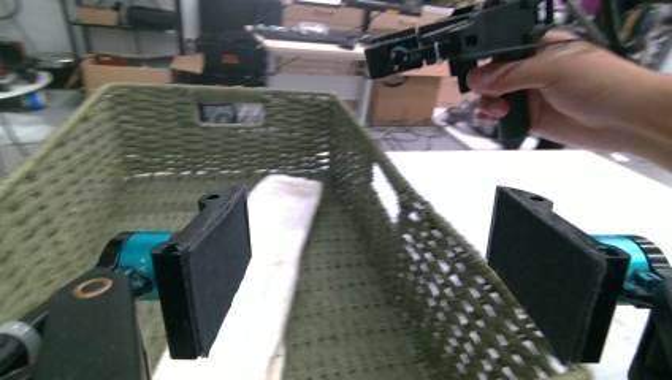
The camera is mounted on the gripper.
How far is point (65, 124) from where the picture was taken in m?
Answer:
0.275 m.
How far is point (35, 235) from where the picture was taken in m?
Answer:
0.219 m.
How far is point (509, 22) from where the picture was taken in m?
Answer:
0.228 m.
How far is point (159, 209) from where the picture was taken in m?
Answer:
0.375 m.
